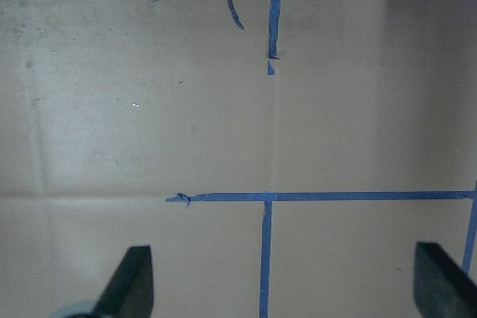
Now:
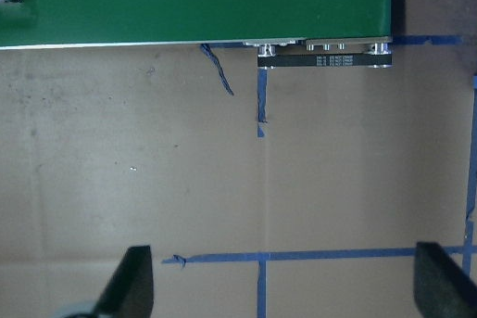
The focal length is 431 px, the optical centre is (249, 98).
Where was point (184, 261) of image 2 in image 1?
[189, 200]
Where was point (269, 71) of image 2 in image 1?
[283, 3]
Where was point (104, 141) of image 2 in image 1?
[104, 75]
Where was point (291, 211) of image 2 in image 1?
[300, 152]
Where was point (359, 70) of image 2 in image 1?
[381, 3]
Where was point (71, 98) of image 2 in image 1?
[69, 28]
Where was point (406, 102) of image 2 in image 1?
[427, 41]
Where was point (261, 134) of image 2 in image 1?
[271, 72]
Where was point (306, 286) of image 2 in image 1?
[311, 227]
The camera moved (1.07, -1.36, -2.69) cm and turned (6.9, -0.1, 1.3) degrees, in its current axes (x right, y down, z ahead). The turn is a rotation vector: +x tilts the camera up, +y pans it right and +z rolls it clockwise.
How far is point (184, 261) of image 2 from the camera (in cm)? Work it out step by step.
In image 1: (189, 200)
Lens distortion: small
Without the rotation = (189, 200) rotated by (-6.9, 0.1, -1.3) degrees = (191, 258)
Parallax in x = 191 - 184 = 7 px, too small to triangulate
Depth by eye ≈ 48.6 cm
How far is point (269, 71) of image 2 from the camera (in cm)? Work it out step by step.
In image 1: (283, 3)
Lens distortion: small
Without the rotation = (283, 3) rotated by (-6.9, 0.1, -1.3) degrees = (282, 56)
Parallax in y = 56 - 71 = -15 px
Pixels from centre = 56 - 98 = -42 px
Depth = (focal length × move down - pixels from centre × move ahead) / parallax = (431 × (-1.36) - (-42) × (-2.69)) / (-15) = (-586.16 - 112.98) / (-15) = -699.14 / (-15) = 46.6 cm
